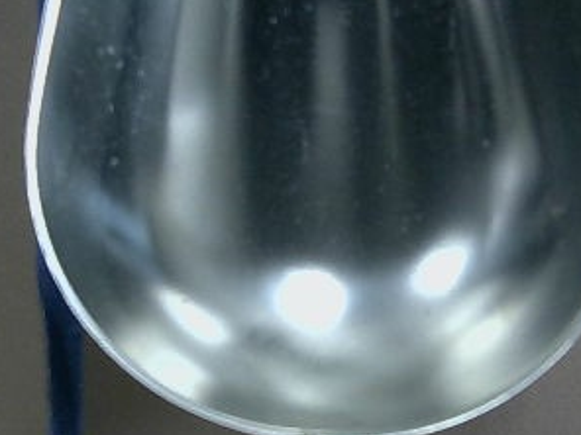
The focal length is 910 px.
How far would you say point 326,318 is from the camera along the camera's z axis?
0.542ft

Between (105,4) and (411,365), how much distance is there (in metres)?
0.09

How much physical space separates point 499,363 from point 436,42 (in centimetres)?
6.2

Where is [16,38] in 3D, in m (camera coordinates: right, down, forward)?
(-0.057, -0.037, 0.191)

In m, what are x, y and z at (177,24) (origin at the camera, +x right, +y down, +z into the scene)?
(-0.021, -0.036, 0.172)

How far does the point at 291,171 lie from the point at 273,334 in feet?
0.10

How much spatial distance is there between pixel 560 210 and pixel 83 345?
0.322 ft

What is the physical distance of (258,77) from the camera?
0.17 meters

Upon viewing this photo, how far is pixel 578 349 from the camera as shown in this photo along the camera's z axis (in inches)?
7.43

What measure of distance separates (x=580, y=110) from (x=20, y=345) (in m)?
0.12

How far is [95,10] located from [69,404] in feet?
0.26

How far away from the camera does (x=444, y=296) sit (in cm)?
16.8

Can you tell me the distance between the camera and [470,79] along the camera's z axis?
0.578 ft

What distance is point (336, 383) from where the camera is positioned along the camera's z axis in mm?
160

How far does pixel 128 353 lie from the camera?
0.16m

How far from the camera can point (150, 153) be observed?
0.551ft

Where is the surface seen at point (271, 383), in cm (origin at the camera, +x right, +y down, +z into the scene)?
(-0.3, 2.9, 15.9)

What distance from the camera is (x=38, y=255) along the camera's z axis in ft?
0.62
